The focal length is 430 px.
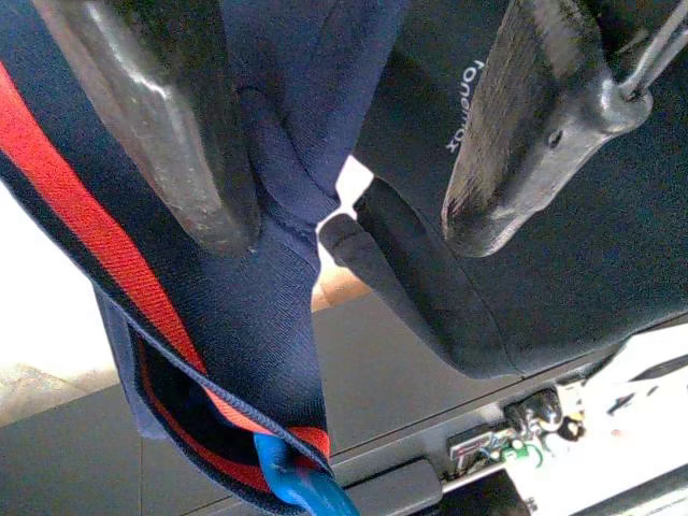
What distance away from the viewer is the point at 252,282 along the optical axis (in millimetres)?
113

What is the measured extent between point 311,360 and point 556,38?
0.091 meters

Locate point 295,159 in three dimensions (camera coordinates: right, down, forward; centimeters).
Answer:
(-1.3, -2.8, 11.1)

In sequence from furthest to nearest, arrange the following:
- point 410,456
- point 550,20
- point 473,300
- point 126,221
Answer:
point 410,456 > point 473,300 > point 126,221 > point 550,20

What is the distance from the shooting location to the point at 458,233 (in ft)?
0.324

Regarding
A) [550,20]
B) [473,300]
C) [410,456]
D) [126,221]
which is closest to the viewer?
[550,20]

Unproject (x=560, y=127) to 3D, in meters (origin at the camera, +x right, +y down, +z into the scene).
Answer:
(0.031, -0.020, 0.060)

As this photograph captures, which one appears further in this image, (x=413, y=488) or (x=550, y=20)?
(x=413, y=488)

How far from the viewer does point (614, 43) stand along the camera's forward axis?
5.7 cm

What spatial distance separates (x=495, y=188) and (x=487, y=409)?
81.2 cm

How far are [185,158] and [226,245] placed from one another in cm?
2.6

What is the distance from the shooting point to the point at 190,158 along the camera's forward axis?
0.063 m

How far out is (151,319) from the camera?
3.74 inches

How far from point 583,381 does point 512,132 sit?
2.964 ft

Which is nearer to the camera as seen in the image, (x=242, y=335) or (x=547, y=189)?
(x=547, y=189)

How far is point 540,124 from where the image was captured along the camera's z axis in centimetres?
6.1

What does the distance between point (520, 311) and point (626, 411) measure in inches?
32.85

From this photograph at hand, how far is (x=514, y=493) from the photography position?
0.883 meters

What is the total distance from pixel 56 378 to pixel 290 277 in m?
1.269

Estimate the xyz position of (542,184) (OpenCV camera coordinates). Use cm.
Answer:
(3.2, -1.3, 6.8)

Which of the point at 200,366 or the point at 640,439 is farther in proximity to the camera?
the point at 640,439

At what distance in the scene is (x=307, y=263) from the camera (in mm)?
122

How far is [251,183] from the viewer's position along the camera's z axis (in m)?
0.084
